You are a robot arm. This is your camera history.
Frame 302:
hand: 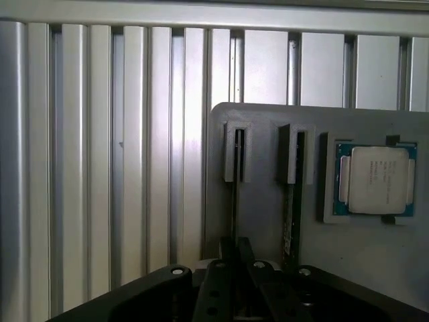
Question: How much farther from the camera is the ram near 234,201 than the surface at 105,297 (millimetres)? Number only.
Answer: 86

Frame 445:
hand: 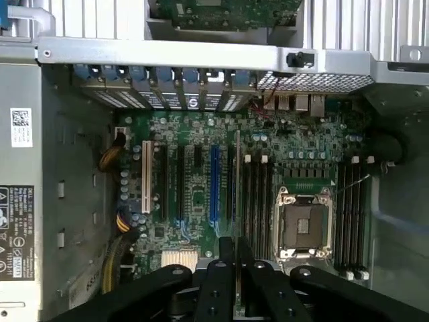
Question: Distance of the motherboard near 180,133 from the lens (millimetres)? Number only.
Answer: 326

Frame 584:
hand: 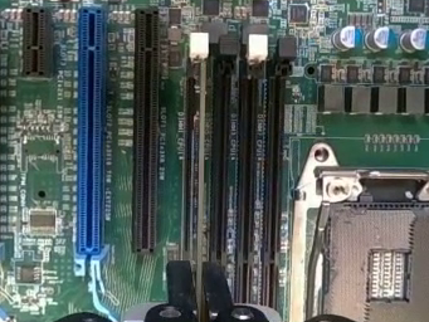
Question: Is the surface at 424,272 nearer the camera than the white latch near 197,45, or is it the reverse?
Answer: white latch near 197,45

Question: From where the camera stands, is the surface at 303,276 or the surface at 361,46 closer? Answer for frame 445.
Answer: surface at 303,276

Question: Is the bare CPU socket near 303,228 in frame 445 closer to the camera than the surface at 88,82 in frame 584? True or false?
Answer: False

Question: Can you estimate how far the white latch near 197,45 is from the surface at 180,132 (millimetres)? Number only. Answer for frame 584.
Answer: 36

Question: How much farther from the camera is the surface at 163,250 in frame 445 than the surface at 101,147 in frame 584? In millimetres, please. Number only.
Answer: 149

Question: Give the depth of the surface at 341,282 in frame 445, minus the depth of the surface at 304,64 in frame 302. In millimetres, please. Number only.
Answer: -88

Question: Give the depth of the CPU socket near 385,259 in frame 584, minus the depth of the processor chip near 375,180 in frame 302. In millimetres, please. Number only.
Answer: 42

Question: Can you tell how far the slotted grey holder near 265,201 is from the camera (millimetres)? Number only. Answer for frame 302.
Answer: 174

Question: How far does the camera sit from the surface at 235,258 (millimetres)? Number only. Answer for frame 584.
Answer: 196

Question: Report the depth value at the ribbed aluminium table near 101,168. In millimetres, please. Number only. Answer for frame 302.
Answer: 177

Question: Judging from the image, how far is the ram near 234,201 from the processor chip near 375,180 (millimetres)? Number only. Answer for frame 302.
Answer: 89

